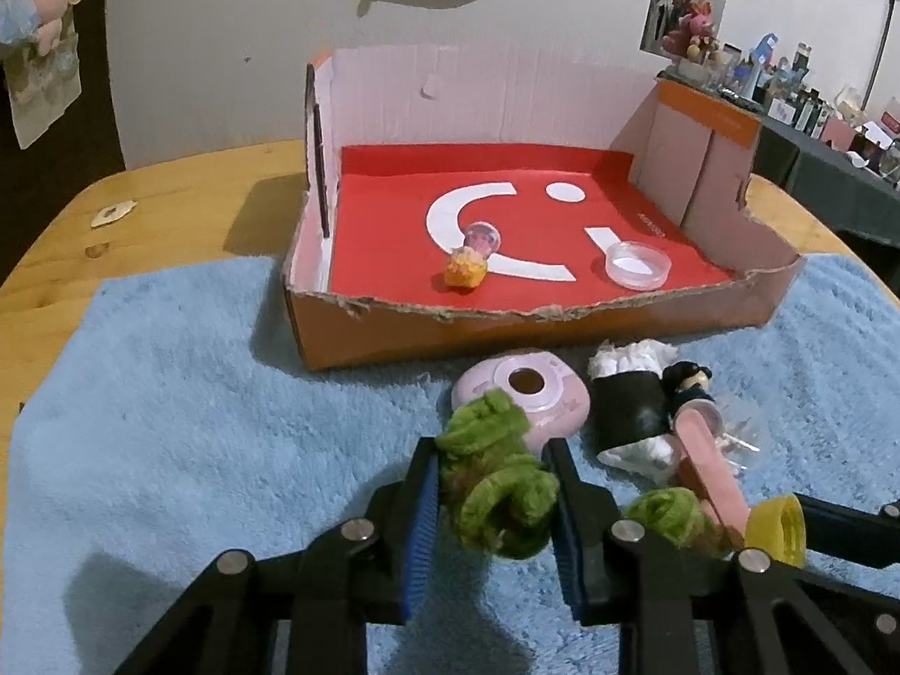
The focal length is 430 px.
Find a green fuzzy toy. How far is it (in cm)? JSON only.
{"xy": [500, 498], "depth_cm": 9.7}
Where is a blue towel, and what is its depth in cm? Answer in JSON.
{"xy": [179, 435], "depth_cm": 14.3}
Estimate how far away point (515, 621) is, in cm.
11.8
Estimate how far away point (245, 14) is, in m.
0.799
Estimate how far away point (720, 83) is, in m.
1.023
